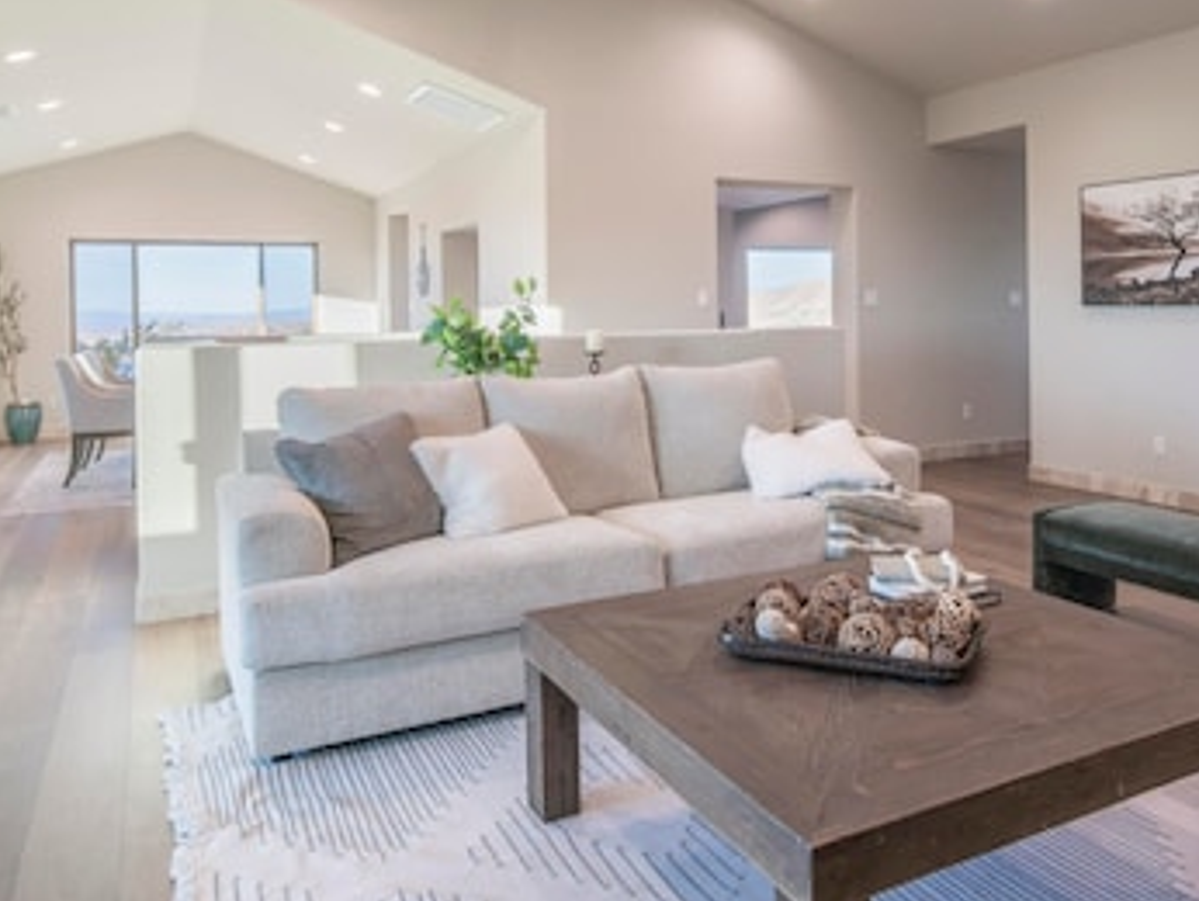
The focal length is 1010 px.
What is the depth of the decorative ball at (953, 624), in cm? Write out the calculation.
Edges: (956, 591), (956, 664)
Real size ≈ 14.1 cm
Apparent size = 664 - 591 = 73 px
Distance = focal length * real size / apparent size = 1010 * 14.1 / 73 = 195.1 cm
